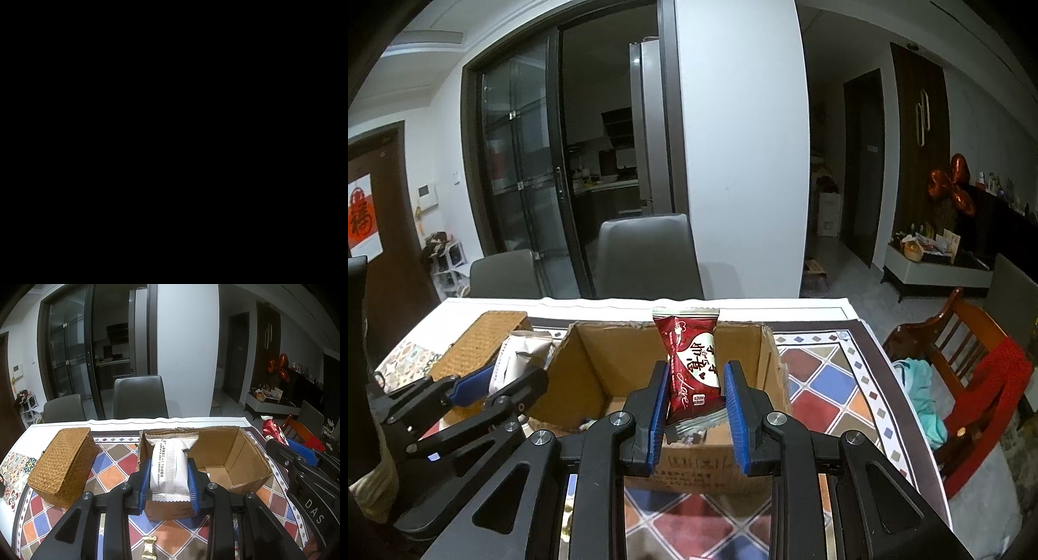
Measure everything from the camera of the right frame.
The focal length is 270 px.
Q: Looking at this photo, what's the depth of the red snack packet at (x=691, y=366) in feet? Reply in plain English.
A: The camera sees the red snack packet at (x=691, y=366) at a depth of 0.4 feet.
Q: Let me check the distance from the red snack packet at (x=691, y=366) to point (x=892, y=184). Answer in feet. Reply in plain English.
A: The real-world distance between the red snack packet at (x=691, y=366) and point (x=892, y=184) is approximately 8.5 feet.
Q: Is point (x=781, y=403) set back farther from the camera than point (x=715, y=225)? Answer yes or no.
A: no
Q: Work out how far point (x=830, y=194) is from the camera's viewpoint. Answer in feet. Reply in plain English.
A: Point (x=830, y=194) is at a depth of 9.5 feet.
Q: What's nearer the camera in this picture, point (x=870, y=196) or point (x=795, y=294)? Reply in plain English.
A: Comparing point (x=870, y=196) with point (x=795, y=294), the nearer to the camera is point (x=795, y=294).
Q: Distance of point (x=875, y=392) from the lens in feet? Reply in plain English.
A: Measured from the camera, point (x=875, y=392) is 1.1 feet away.
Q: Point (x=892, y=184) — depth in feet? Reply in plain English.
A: The estimated depth of point (x=892, y=184) from the camera is 5.7 feet.
